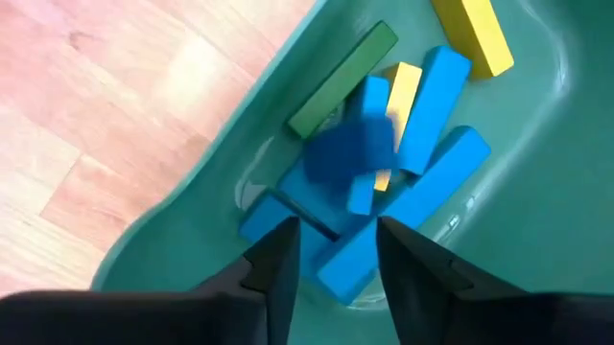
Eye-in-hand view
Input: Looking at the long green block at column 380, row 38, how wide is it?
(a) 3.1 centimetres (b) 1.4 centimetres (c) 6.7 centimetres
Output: b
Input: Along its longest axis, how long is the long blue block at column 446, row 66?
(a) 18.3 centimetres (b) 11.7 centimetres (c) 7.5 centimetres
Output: c
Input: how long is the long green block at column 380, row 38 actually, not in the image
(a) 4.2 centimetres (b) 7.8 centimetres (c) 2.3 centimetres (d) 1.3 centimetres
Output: b
